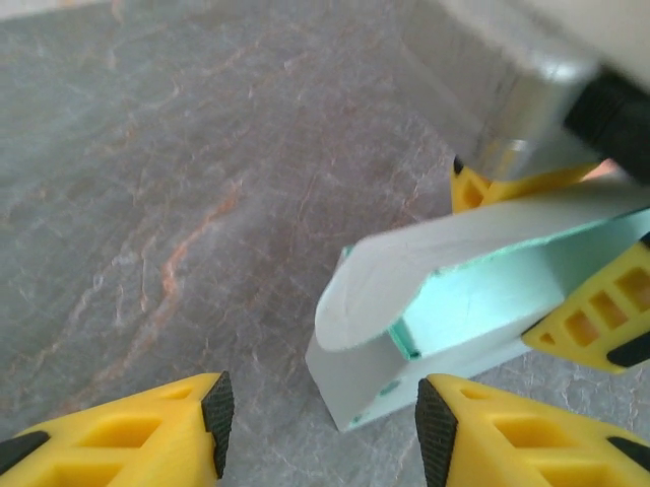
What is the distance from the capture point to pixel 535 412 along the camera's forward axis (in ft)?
0.23

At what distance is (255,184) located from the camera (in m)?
0.26

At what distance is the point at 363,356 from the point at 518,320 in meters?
0.05

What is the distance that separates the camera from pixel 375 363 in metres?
0.13

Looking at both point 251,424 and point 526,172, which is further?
point 251,424

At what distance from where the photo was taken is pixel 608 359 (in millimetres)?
118

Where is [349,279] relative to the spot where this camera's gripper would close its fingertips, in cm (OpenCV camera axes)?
(0.7, -2.5, 2.2)

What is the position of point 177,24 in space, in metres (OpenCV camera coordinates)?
(-0.126, -0.193, 0.348)

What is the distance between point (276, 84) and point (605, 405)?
311mm

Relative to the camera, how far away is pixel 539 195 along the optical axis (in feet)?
0.41

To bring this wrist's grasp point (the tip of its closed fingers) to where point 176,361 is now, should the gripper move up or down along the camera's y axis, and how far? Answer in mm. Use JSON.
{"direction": "down", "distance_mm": 23}

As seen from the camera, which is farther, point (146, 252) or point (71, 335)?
point (146, 252)

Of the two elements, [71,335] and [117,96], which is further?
[117,96]

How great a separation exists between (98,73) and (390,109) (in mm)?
229

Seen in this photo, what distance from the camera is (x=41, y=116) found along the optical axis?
0.27 m

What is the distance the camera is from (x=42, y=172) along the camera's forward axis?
241mm

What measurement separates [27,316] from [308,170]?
0.18 meters

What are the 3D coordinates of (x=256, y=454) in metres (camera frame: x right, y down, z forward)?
(-0.029, 0.095, 0.179)

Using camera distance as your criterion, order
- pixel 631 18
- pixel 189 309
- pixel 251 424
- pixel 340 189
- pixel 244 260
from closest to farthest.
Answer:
1. pixel 631 18
2. pixel 251 424
3. pixel 189 309
4. pixel 244 260
5. pixel 340 189

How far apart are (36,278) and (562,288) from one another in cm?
23.9

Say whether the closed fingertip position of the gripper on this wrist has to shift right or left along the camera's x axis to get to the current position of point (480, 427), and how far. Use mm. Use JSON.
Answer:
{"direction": "right", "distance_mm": 25}

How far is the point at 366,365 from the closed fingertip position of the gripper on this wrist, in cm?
5.0

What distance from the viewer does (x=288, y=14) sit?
0.39 meters

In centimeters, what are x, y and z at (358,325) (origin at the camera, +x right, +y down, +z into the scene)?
(1.0, 2.1, 10.5)

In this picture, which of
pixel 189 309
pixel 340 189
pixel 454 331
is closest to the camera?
pixel 454 331

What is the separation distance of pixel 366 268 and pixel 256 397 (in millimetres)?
112

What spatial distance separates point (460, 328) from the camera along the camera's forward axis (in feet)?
0.37
